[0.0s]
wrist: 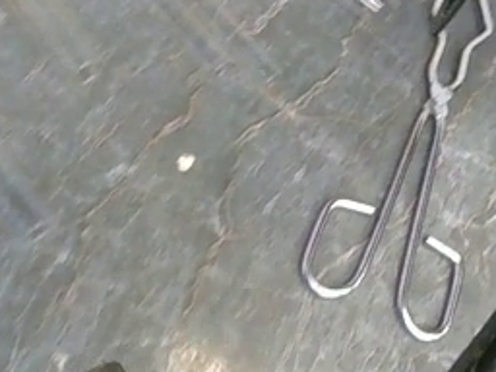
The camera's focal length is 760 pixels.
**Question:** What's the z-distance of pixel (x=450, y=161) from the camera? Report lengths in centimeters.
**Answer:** 37.5 cm

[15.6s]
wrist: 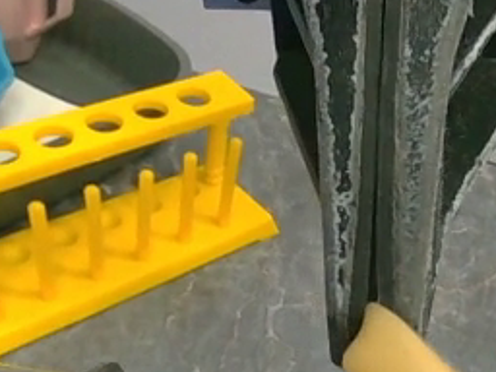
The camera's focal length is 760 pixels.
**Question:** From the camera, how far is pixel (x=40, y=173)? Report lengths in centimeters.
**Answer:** 43.8 cm

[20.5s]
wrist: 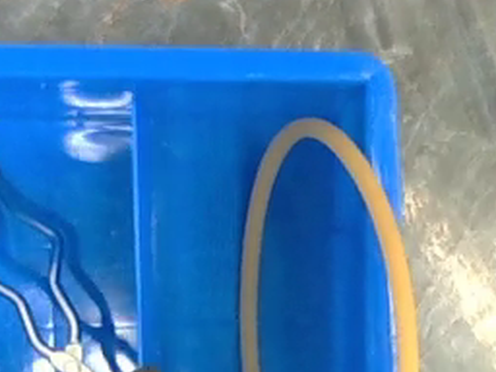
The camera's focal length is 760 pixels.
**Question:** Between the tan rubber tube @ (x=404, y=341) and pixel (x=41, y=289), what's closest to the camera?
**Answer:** the tan rubber tube @ (x=404, y=341)

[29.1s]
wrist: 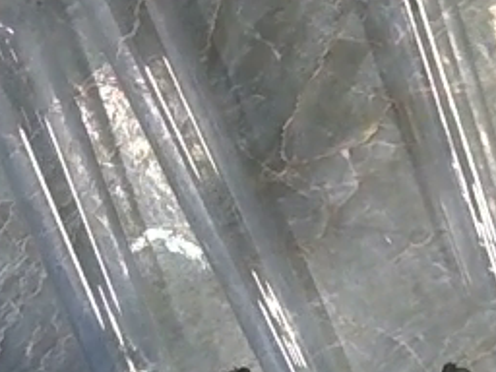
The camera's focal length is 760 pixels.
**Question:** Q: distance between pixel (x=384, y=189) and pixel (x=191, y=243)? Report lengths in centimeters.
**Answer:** 5.0 cm

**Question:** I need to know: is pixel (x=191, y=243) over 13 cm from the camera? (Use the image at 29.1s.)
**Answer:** yes

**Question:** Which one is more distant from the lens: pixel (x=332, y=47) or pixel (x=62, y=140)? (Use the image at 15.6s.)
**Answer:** pixel (x=62, y=140)

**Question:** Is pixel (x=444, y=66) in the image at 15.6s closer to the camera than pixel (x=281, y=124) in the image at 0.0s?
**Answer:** yes

